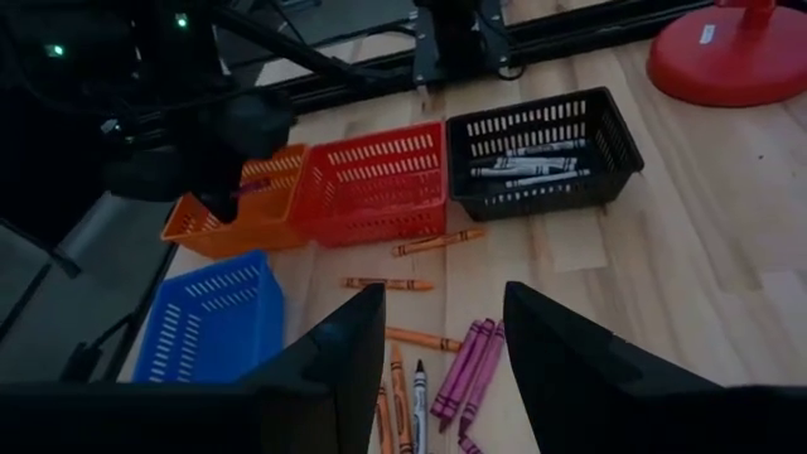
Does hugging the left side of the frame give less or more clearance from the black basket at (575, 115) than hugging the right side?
more
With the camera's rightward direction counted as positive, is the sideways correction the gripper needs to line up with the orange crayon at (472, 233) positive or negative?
positive
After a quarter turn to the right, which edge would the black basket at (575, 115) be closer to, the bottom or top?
bottom
